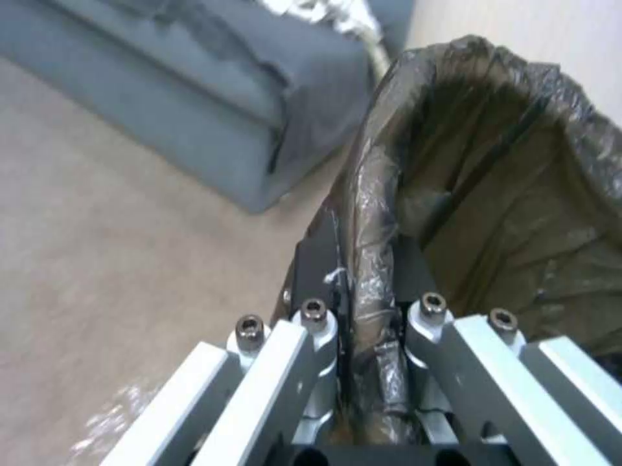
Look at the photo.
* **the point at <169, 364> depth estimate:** 16.7 in
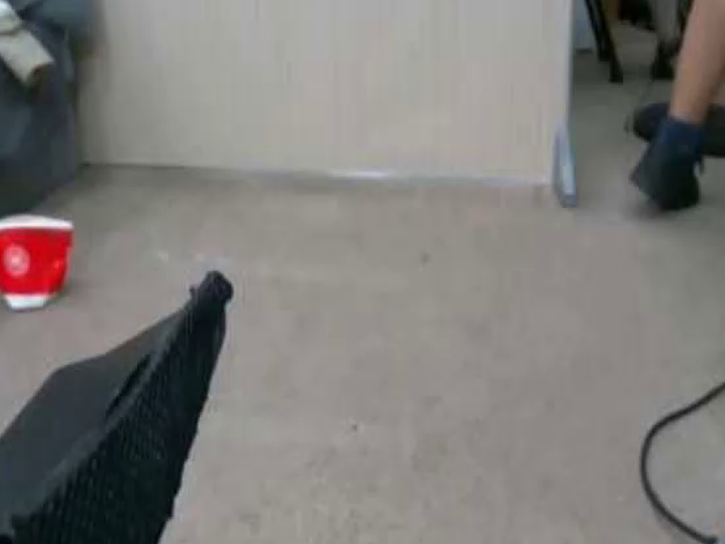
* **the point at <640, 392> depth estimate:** 32.7 in
